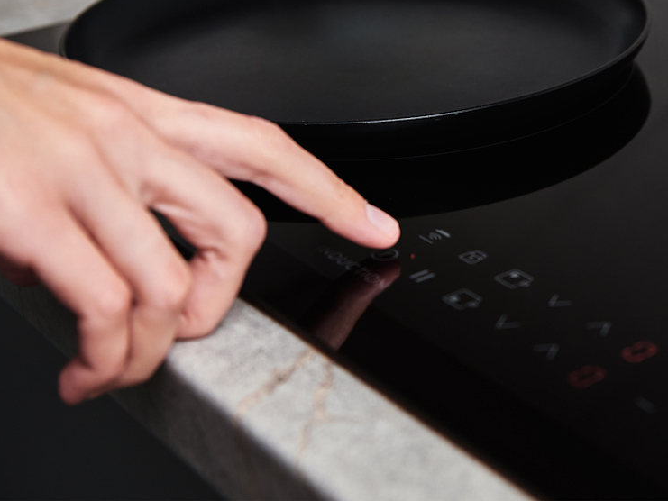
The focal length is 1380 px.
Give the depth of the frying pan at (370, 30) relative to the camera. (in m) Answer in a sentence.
The camera sees the frying pan at (370, 30) at a depth of 0.643 meters.

